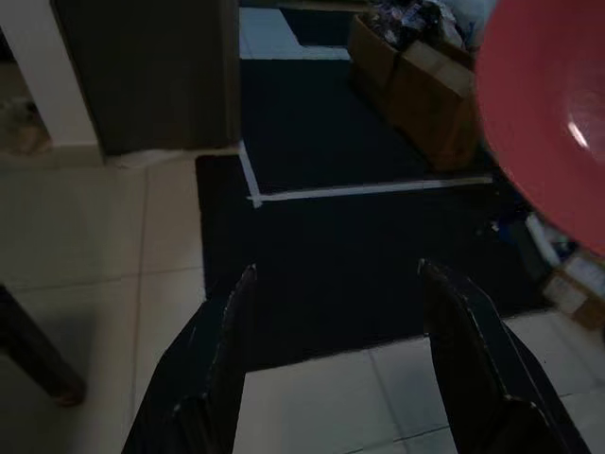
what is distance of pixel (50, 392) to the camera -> around 0.729 m
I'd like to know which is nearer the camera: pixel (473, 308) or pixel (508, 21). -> pixel (473, 308)
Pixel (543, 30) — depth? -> around 0.177 m
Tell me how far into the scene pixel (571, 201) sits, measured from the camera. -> around 0.162 m
